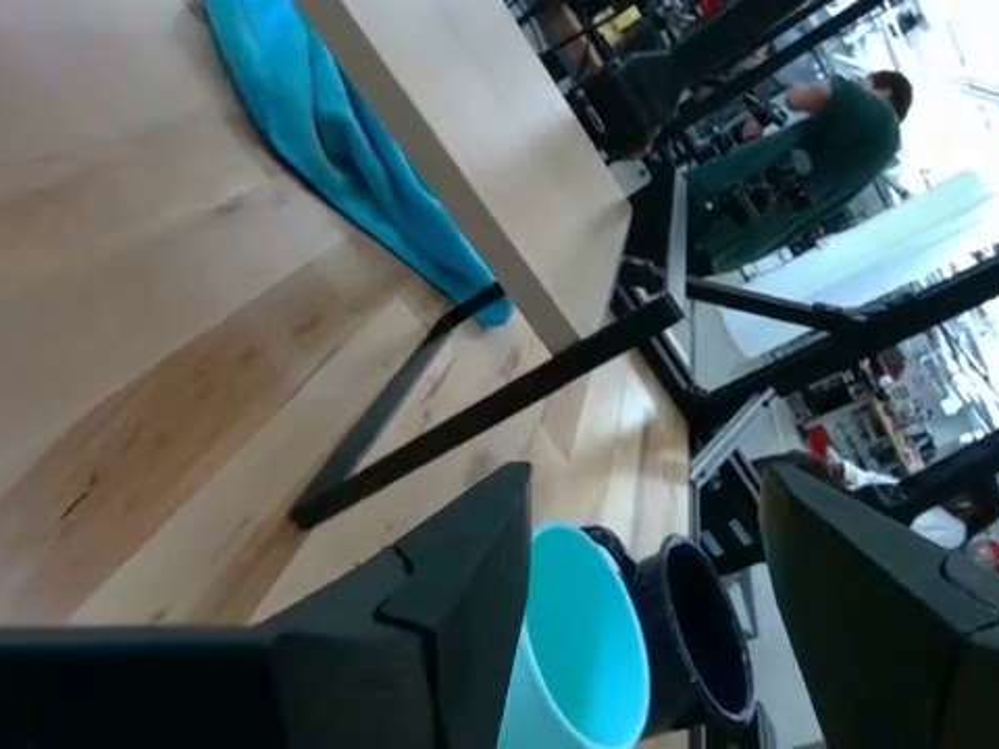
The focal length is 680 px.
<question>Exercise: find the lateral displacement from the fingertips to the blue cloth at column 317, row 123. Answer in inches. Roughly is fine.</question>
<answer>left: 7 inches</answer>
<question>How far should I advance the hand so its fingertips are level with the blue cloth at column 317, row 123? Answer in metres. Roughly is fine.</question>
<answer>~0.34 metres</answer>
